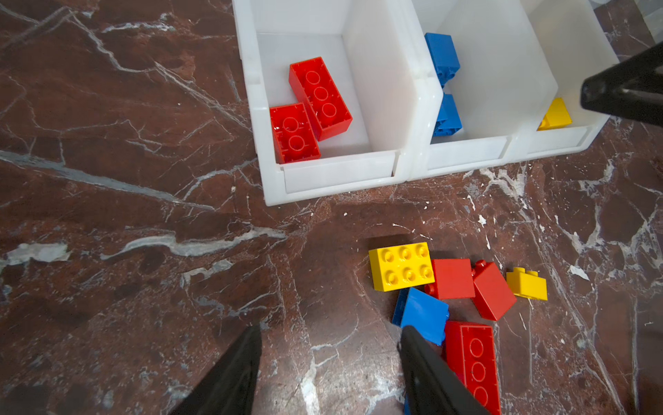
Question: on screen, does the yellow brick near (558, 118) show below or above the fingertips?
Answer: above

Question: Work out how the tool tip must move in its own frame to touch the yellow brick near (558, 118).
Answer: 26.1 cm right, 5.2 cm up, 21.2 cm forward

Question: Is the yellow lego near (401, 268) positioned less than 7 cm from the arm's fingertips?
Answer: no

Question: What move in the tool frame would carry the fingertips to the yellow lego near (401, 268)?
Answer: 6.1 cm right, 4.2 cm down, 8.8 cm forward

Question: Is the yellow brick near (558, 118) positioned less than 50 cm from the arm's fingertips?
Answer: yes

